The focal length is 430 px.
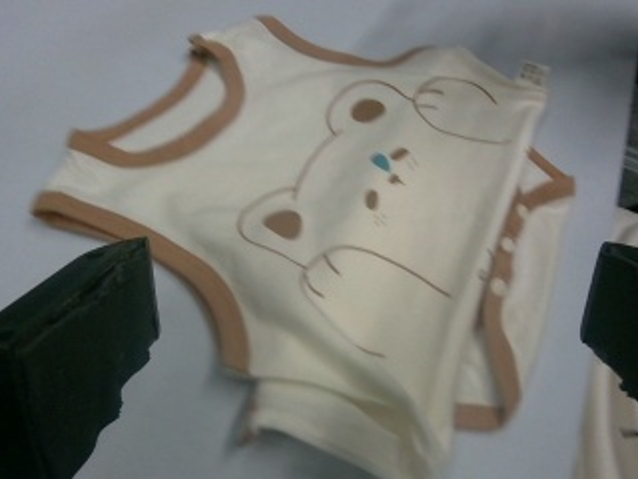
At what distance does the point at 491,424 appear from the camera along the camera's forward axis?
7.27 inches

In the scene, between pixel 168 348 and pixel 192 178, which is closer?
pixel 168 348

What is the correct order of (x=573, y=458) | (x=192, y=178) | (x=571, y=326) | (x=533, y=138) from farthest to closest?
1. (x=533, y=138)
2. (x=192, y=178)
3. (x=571, y=326)
4. (x=573, y=458)

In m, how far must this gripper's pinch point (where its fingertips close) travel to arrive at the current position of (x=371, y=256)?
0.116

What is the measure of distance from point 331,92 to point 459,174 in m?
0.105

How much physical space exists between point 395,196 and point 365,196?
0.70 inches

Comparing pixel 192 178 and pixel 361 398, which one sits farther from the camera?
pixel 192 178

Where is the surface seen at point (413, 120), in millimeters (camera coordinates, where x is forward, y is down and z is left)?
(290, -80, -64)

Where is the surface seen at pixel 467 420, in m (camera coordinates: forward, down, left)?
(0.185, 0.078, -0.064)

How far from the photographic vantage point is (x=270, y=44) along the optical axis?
1.068ft

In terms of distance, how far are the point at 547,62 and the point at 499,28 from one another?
0.172 feet

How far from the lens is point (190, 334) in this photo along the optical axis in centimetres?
20.0

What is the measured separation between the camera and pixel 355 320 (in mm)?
206

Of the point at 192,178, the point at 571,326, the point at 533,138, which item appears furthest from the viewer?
the point at 533,138

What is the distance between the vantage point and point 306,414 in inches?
6.82

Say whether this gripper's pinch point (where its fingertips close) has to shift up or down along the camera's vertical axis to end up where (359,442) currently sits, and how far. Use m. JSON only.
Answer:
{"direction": "down", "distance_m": 0.075}

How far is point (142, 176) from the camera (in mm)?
248

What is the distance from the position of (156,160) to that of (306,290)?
12.3 centimetres

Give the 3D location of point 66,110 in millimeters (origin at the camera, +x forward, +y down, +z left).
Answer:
(274, -81, 159)

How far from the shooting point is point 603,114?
0.312 meters

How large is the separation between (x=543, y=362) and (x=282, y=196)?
0.523 ft

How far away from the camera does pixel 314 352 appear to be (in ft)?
0.632

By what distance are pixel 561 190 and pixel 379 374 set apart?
16.8cm

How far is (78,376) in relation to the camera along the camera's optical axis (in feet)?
0.216

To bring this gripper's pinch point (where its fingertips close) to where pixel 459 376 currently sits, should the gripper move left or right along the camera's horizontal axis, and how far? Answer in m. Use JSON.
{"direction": "right", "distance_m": 0.052}

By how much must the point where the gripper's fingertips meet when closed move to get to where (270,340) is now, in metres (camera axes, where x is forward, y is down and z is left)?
(0.079, 0.037, 0.034)

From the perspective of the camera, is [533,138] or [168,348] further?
[533,138]
